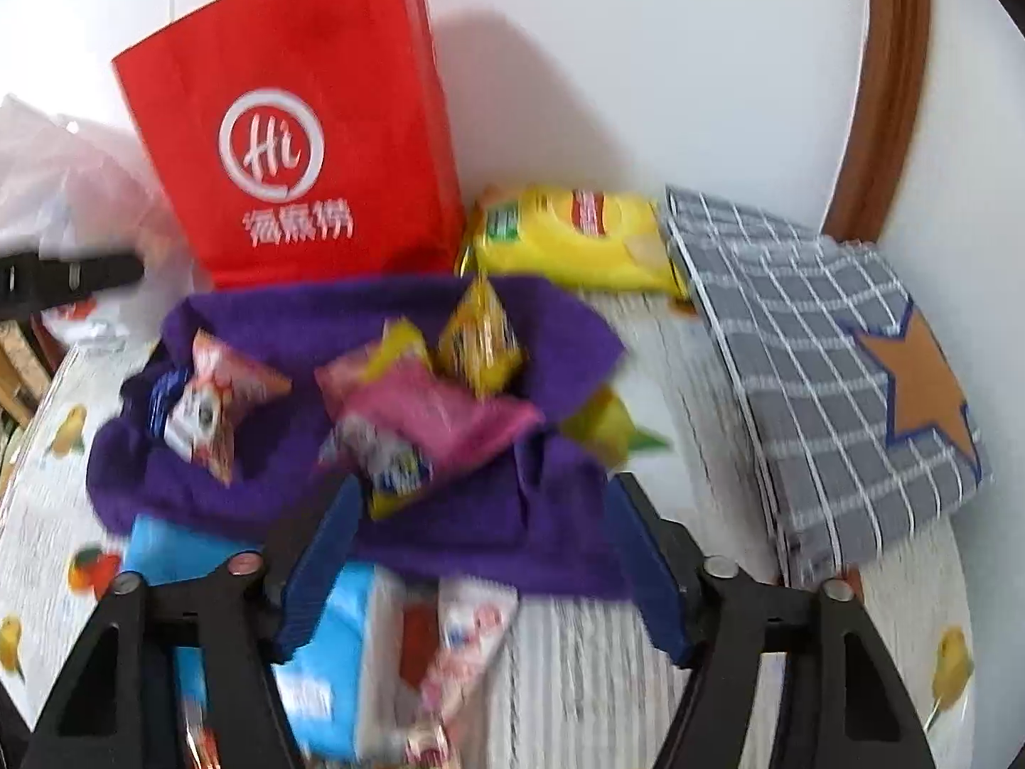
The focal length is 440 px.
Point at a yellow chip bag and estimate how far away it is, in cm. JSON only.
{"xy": [478, 348], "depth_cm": 23.4}
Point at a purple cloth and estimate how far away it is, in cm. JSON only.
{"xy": [521, 522], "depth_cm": 21.8}
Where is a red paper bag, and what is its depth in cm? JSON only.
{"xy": [292, 117], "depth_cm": 22.7}
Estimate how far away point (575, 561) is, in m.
0.18
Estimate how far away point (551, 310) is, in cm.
28.9
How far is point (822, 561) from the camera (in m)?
0.17
